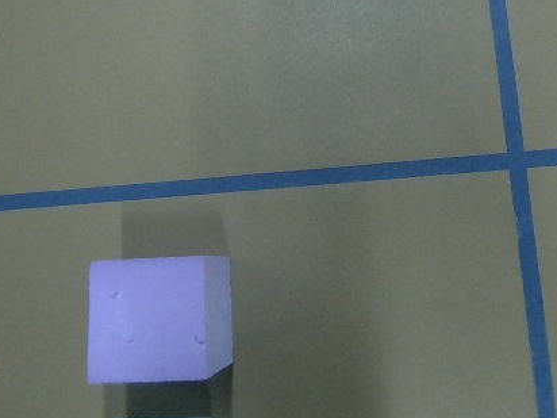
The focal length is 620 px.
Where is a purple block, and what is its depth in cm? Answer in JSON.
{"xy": [161, 310], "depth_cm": 31.4}
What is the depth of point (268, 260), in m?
0.373
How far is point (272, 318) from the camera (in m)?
0.367
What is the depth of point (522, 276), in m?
0.357
